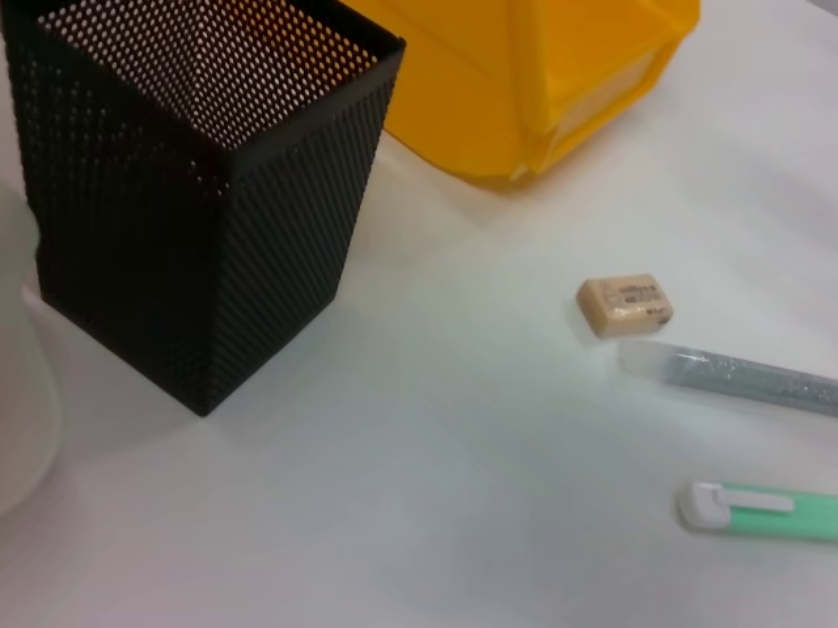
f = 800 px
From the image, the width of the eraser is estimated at 2.3 cm.
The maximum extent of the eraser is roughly 3.4 cm.
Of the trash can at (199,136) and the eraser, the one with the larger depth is the eraser.
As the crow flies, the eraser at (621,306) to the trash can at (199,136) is 19.3 cm.
